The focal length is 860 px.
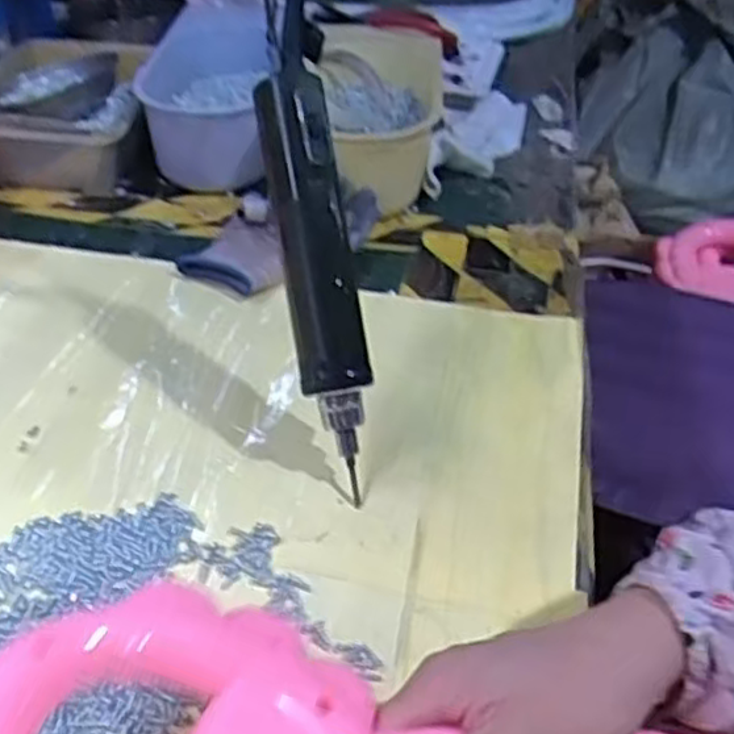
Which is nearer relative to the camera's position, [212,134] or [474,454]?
[474,454]

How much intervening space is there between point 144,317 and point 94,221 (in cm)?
15.1

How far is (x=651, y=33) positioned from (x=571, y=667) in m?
2.059

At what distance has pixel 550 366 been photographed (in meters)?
0.603

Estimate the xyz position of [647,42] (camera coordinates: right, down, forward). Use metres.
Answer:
(0.664, -0.769, 2.080)

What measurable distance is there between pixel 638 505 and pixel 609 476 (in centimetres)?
3.6

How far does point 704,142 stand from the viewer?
6.734ft

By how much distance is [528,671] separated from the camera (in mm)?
332

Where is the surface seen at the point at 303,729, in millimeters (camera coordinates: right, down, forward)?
(-24, 135, 323)

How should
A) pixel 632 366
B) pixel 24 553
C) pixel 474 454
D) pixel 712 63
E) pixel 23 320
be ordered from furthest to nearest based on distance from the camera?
1. pixel 712 63
2. pixel 632 366
3. pixel 23 320
4. pixel 474 454
5. pixel 24 553

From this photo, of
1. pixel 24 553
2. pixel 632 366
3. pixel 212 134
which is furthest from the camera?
pixel 632 366

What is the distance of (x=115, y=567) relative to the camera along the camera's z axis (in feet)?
1.523

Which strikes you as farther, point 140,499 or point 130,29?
point 130,29

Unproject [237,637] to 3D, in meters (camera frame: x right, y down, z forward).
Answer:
(-0.053, 0.111, 0.353)

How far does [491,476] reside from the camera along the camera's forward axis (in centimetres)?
53.2

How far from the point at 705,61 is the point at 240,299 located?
5.669 ft

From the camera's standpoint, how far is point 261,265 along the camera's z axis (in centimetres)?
67.4

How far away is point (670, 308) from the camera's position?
0.954 meters

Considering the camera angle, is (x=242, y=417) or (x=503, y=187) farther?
(x=503, y=187)

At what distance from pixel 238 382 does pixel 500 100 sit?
545 mm

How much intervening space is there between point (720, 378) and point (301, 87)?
0.559 metres

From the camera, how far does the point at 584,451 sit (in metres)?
0.542

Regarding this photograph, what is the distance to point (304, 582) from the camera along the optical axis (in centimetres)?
45.9
